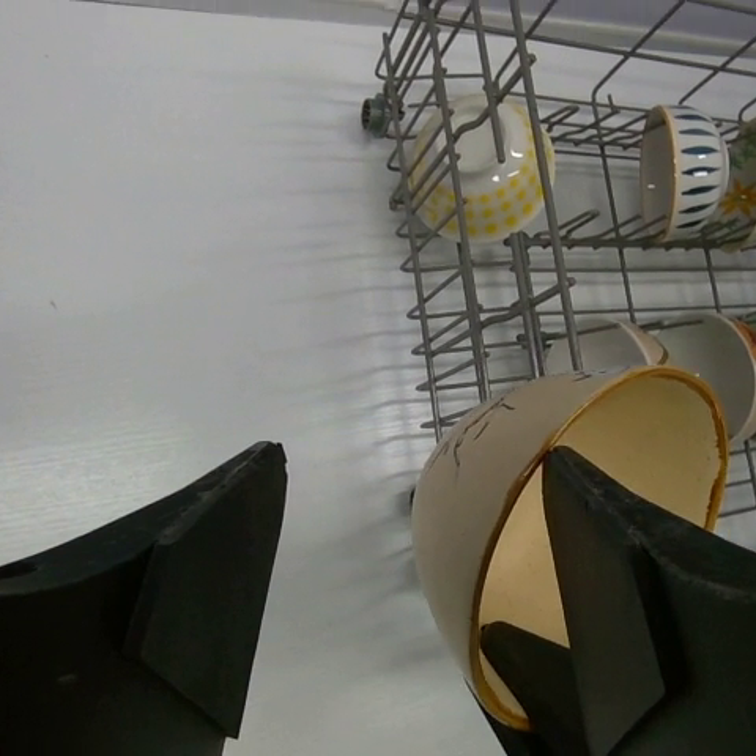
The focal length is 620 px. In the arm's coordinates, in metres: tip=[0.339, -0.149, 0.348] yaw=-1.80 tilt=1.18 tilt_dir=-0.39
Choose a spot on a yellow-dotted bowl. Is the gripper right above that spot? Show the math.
Yellow-dotted bowl: pixel (503, 192)
Where the gripper would land: (267, 519)
Error right in the picture: about 0.144 m
Error up in the picture: about 0.235 m
Picture right, in the arm's axes = (cos(yaw), sin(yaw)) = (cos(-1.80), sin(-1.80)) = (-0.227, -0.974)
Picture up, in the arm's axes = (-sin(yaw), cos(yaw)) = (0.974, -0.227)
Move = error right * picture right + error up * picture up = 0.144 * (-0.227, -0.974) + 0.235 * (0.974, -0.227) = (0.196, -0.194) m
New position = tip + move = (0.339, -0.149) + (0.196, -0.194) = (0.535, -0.343) m
Length of the move = sqrt(0.196^2 + (-0.194)^2) = 0.276 m
Lined up (within 0.02 m)? 0.276 >= 0.02, so no
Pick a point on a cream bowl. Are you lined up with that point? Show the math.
Cream bowl: pixel (646, 424)
Where the gripper would land: (267, 519)
Error right in the picture: about 0.088 m
Error up in the picture: about 0.018 m
Picture right, in the arm's axes = (cos(yaw), sin(yaw)) = (cos(-1.80), sin(-1.80)) = (-0.227, -0.974)
Picture up, in the arm's axes = (-sin(yaw), cos(yaw)) = (0.974, -0.227)
Move = error right * picture right + error up * picture up = 0.088 * (-0.227, -0.974) + 0.018 * (0.974, -0.227) = (-0.002, -0.090) m
New position = tip + move = (0.339, -0.149) + (-0.002, -0.090) = (0.337, -0.239) m
Length of the move = sqrt((-0.002)^2 + (-0.090)^2) = 0.090 m
Lined up (within 0.02 m)? 0.090 >= 0.02, so no
